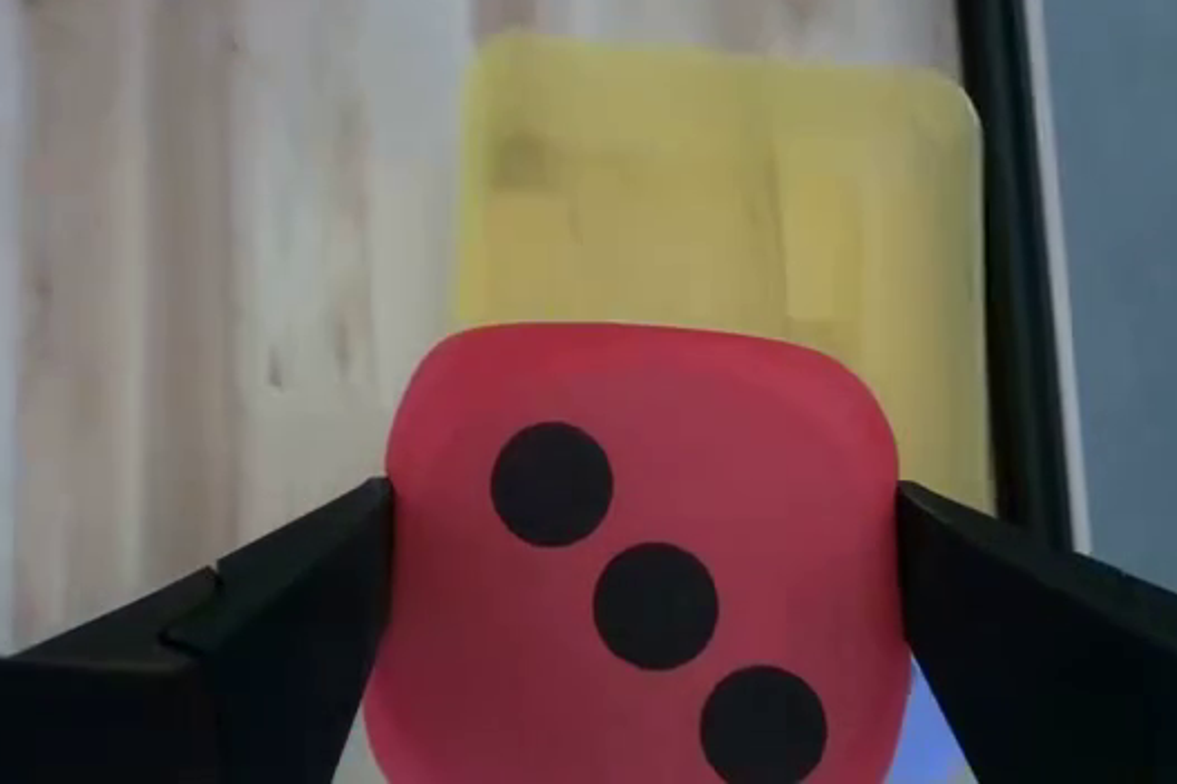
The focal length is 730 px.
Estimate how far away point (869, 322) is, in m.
0.32
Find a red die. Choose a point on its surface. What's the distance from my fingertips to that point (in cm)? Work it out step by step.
Where the fingertips would meet: pixel (645, 507), depth ≈ 10.9 cm
Red die: pixel (644, 635), depth ≈ 9.9 cm
Ahead = object depth - fingertip depth = 9.9 - 10.9 = -1.0 cm
Right of the fingertips ≈ -0.1 cm
Down from the fingertips ≈ 1.6 cm
Distance = √(ahead² + right² + down²) = √((-1.0)² + (-0.1)² + 1.6²) = 1.9 cm
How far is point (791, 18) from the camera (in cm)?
32.9
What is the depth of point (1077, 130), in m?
1.32
